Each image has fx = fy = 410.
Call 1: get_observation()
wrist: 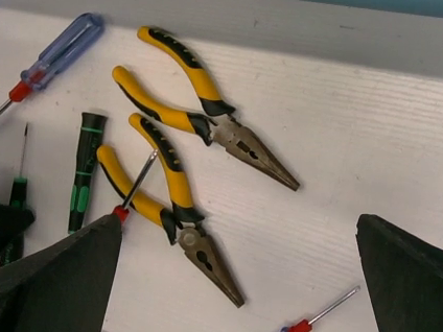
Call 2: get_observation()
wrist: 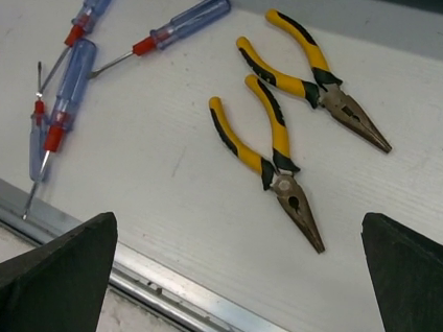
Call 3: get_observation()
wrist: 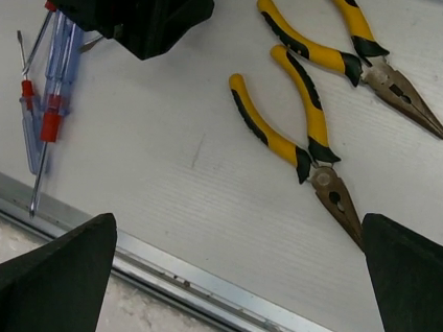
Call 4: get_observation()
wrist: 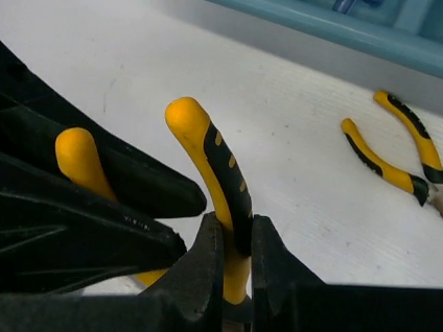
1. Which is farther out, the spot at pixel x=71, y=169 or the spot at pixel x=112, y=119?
The spot at pixel x=112, y=119
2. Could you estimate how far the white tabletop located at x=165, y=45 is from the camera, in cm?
45.9 cm
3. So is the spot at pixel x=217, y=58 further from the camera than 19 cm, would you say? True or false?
True
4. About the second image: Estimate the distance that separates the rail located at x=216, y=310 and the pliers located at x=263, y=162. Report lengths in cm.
12.7 cm
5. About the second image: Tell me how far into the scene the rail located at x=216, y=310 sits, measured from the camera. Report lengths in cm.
33.7 cm
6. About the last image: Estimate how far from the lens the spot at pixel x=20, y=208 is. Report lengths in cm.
12.6 cm
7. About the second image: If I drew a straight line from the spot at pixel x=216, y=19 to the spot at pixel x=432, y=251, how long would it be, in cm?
33.9 cm
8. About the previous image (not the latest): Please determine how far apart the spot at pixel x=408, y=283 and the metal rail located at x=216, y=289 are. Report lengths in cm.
23.6 cm
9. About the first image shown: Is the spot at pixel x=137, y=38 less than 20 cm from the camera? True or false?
False
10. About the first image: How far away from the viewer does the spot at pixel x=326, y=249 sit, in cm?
27.3 cm
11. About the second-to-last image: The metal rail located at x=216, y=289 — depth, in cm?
32.6 cm
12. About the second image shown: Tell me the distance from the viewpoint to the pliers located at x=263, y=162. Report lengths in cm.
33.7 cm
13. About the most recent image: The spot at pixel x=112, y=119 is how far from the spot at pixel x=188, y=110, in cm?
39.3 cm
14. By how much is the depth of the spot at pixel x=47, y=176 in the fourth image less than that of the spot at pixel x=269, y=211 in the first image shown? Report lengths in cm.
15.8 cm
